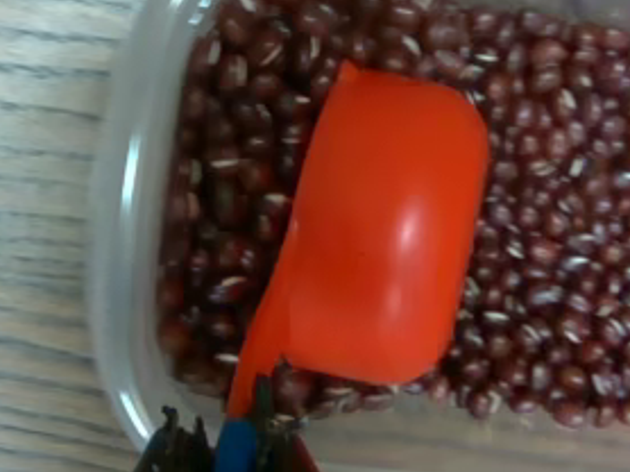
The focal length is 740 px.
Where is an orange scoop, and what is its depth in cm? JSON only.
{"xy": [363, 293], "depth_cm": 12.4}
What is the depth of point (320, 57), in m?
0.15
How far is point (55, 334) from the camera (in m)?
0.19
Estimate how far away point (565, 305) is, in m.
0.18
